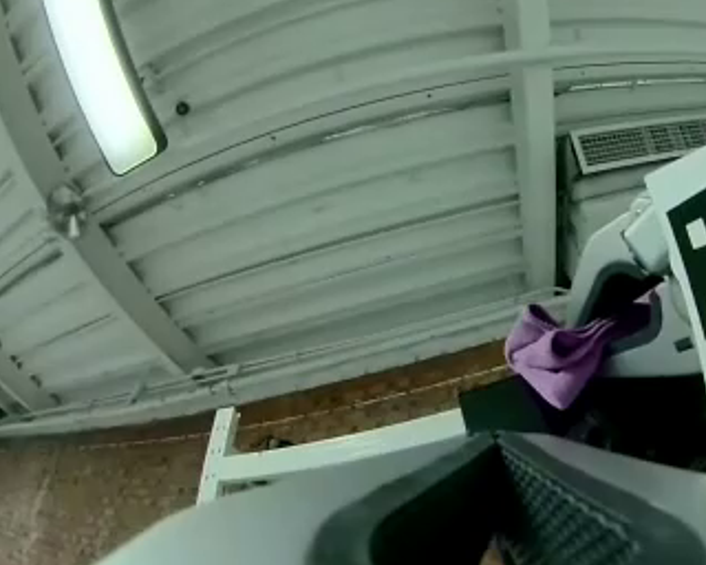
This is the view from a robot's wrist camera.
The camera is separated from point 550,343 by 0.18 m.
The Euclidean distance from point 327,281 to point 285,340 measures 0.51 m.
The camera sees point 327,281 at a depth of 1.72 m.
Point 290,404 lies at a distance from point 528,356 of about 1.59 m.
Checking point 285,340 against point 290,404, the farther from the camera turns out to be point 285,340.
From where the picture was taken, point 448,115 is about 1.17 m away.
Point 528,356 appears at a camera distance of 0.20 m.
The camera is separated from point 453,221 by 1.45 m.
